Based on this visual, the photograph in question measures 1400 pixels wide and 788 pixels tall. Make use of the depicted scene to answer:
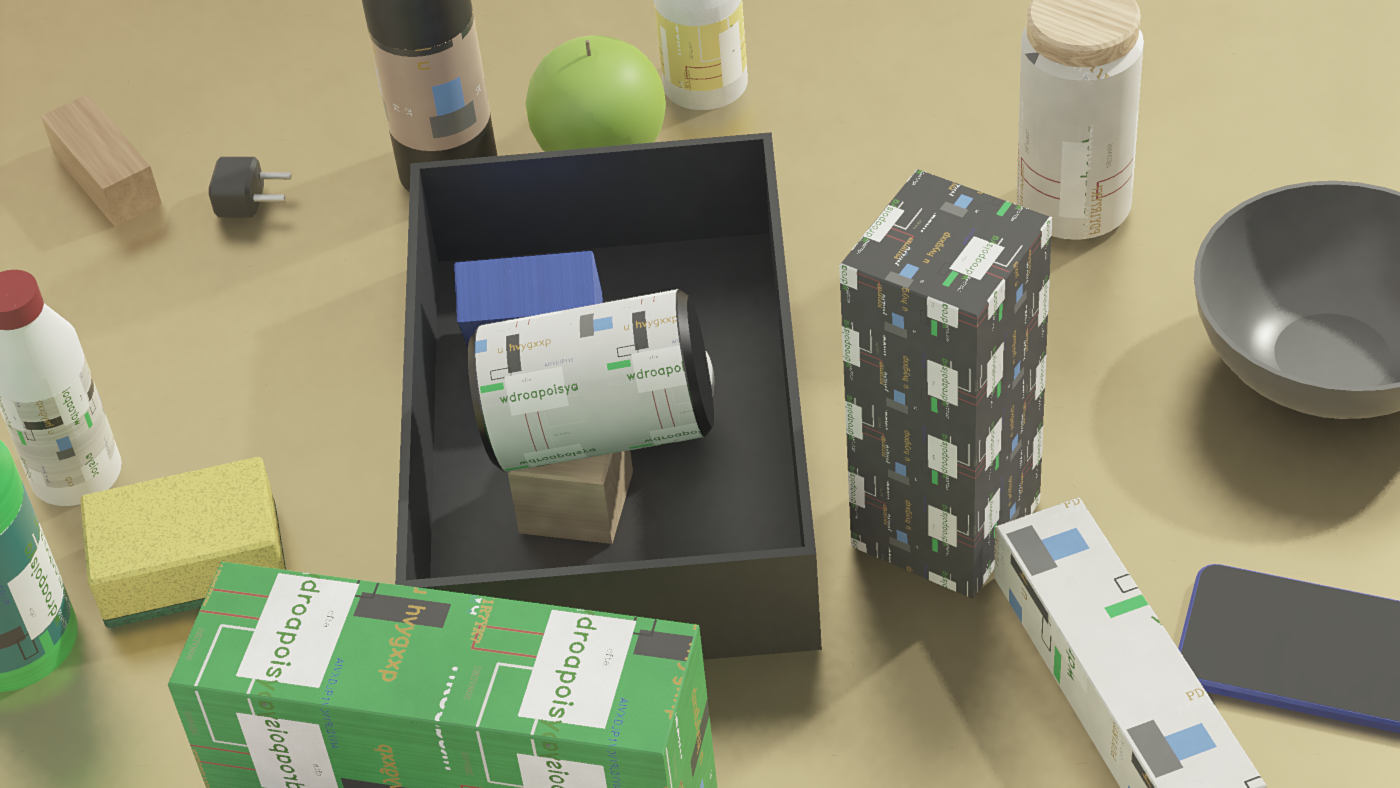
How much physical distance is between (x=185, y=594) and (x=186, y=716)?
0.21m

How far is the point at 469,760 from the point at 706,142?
1.513 ft

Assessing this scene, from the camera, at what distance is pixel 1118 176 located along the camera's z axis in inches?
55.79

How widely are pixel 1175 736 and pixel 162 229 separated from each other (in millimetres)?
679

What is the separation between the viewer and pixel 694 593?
1231 mm

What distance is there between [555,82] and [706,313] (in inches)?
6.45

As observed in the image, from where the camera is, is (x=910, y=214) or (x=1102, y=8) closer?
(x=910, y=214)

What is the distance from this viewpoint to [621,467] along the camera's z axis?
1322 millimetres

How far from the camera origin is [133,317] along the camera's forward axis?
1.46 meters

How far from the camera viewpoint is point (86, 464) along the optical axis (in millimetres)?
1351

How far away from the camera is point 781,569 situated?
48.08 inches

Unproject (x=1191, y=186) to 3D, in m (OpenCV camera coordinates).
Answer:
(0.281, -0.119, 1.474)

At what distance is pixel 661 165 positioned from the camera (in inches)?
56.10

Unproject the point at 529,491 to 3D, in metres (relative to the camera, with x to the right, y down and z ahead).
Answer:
(-0.086, 0.049, 1.300)

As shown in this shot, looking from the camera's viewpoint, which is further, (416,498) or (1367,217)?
(1367,217)

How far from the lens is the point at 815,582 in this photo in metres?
1.23

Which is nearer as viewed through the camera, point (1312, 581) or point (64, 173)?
point (1312, 581)

